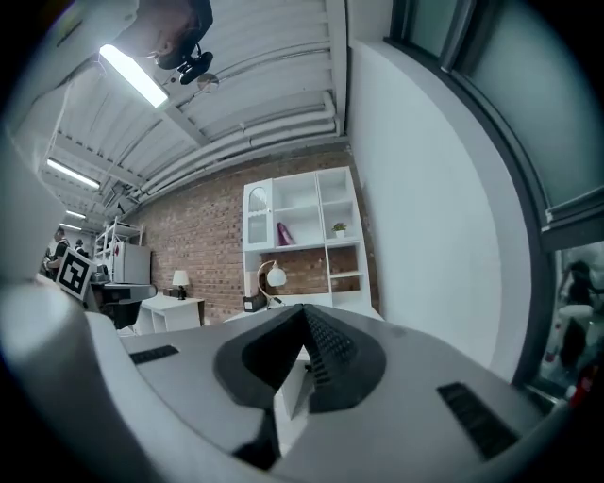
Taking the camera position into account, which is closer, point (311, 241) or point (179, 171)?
point (311, 241)

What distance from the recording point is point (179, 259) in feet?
5.529

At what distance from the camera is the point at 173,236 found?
5.862 feet

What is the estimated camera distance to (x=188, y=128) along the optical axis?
48.43 inches

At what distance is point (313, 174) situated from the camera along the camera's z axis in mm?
1242

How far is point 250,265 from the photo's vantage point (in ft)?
4.104

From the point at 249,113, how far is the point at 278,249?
66.74 inches

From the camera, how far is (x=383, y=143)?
757 mm

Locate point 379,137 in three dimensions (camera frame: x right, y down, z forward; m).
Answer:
(0.500, -0.654, 0.781)

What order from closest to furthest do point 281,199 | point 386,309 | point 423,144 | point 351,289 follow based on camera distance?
1. point 423,144
2. point 386,309
3. point 351,289
4. point 281,199

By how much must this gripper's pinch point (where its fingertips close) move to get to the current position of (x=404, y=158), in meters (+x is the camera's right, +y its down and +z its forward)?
(0.508, -0.442, 0.477)

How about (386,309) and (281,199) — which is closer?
(386,309)

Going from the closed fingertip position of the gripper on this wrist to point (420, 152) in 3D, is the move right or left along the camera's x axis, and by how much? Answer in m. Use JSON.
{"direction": "right", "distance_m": 0.492}

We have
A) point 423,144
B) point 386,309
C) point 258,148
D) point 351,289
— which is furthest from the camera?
point 258,148

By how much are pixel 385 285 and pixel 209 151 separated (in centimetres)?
240.4

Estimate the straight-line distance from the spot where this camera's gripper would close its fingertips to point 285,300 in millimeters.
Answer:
1265

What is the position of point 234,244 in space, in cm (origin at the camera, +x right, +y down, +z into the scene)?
(-82.5, 11.3, 157.5)

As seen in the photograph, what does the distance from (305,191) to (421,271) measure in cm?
119.9

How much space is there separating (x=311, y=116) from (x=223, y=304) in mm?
2277

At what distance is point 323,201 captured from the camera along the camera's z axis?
1.388 metres

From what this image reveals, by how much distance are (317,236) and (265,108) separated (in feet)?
5.385

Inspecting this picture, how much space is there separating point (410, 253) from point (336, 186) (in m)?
0.972

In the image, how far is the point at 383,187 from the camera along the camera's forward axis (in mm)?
911

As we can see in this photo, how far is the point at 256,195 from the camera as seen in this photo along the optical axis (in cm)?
128.3

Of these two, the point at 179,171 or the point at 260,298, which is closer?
the point at 260,298

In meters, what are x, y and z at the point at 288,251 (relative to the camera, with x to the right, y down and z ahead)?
(-0.170, 0.167, 1.452)

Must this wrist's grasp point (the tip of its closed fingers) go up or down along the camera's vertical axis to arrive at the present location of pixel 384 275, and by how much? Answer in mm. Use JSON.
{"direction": "down", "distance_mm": 285}
